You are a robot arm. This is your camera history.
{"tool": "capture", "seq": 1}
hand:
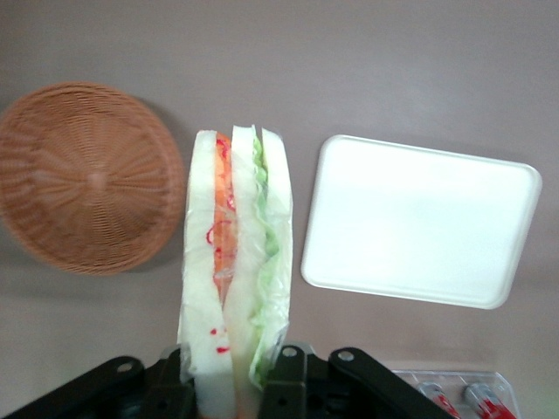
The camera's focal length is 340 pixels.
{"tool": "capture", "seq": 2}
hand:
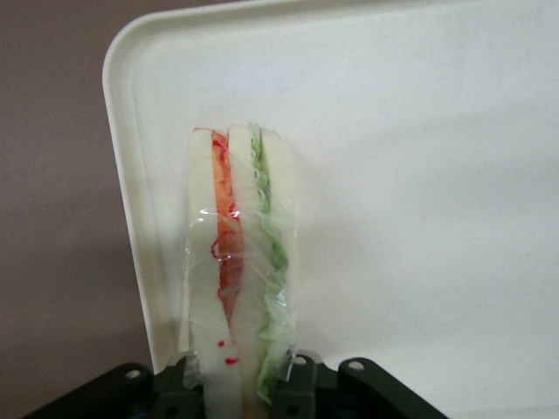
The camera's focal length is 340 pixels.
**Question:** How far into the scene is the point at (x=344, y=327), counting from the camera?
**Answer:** 0.203 meters

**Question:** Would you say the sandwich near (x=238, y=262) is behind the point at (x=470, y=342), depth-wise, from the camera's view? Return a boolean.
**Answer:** False

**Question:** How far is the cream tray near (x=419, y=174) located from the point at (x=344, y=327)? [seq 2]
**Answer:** 0.100 meters

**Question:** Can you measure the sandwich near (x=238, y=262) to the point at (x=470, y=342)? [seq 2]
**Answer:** 0.162 meters

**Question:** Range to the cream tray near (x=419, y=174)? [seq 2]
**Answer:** 0.190 meters

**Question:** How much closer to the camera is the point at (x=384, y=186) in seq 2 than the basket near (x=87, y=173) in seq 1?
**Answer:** 0.359 meters

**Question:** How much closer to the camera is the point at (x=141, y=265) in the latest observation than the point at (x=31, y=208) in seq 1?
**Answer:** 0.347 meters

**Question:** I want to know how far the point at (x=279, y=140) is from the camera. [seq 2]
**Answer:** 0.188 meters

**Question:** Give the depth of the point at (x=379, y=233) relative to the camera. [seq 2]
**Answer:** 0.195 meters

